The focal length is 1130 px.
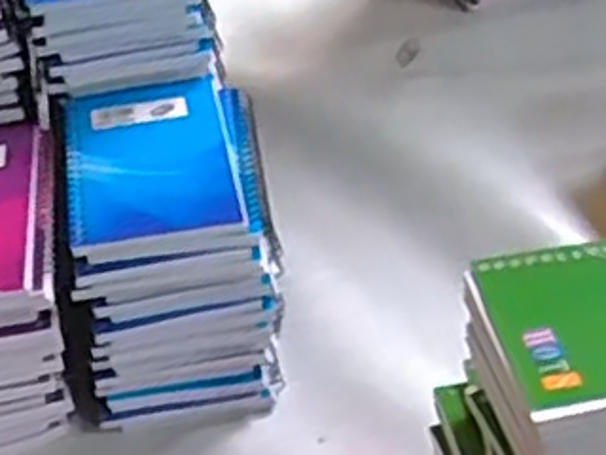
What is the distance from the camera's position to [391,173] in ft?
2.355

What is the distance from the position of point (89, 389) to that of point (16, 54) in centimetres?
18.5

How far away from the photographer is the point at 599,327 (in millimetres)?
420

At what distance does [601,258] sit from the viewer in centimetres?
44.5

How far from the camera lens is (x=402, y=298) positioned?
2.052ft

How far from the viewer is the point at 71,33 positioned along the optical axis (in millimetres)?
596

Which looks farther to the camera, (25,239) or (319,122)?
(319,122)

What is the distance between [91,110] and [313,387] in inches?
7.43

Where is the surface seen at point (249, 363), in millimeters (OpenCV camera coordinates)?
(-28, 69, 576)

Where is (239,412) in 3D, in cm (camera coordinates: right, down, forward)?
(-3.3, 9.6, 58.6)

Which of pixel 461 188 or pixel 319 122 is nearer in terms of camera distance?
pixel 461 188

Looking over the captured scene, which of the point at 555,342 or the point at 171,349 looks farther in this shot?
the point at 171,349

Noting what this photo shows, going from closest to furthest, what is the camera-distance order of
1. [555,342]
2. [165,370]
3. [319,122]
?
1. [555,342]
2. [165,370]
3. [319,122]

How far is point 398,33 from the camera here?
0.886 meters

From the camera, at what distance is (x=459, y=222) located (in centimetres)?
67.9

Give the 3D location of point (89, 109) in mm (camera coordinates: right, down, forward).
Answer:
(-114, -63, 604)

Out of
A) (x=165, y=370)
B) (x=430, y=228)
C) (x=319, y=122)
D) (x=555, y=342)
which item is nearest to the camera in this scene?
(x=555, y=342)

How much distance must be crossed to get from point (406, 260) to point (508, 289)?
21.7 centimetres

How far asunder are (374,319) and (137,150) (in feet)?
0.523

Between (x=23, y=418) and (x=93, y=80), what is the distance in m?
0.184

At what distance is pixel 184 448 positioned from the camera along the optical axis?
576 mm

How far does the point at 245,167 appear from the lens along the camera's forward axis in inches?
22.11

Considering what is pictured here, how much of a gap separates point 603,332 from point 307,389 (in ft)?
0.688
